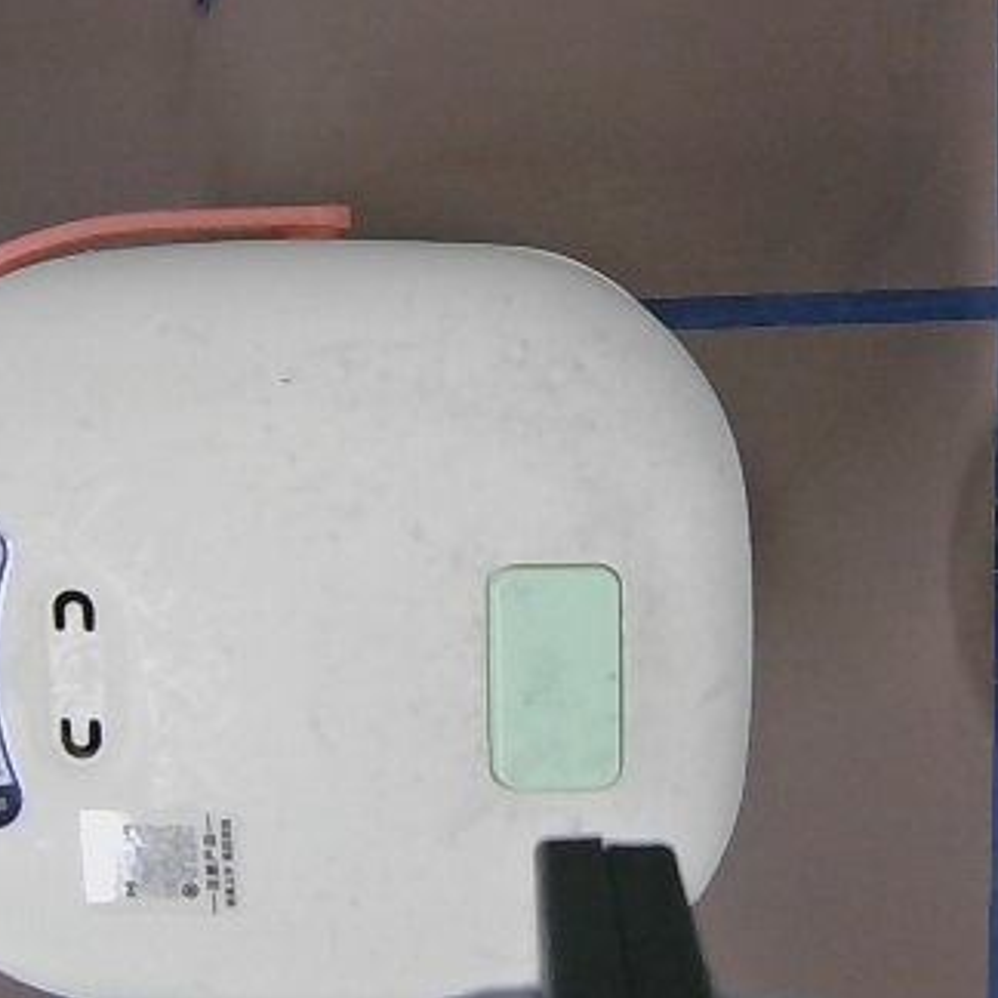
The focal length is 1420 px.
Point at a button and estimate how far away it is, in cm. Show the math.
Position in the image: (555, 676)
Endpoints: (555, 565), (555, 790)
Size in the image = 790 − 565 = 225 px
True size ≈ 4.4 cm
Distance = focal length × true size / size in the image = 1420 × 4.4 / 225 = 27.8 cm
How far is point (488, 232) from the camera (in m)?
0.443
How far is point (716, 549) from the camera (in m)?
0.273
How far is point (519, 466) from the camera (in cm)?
26.6
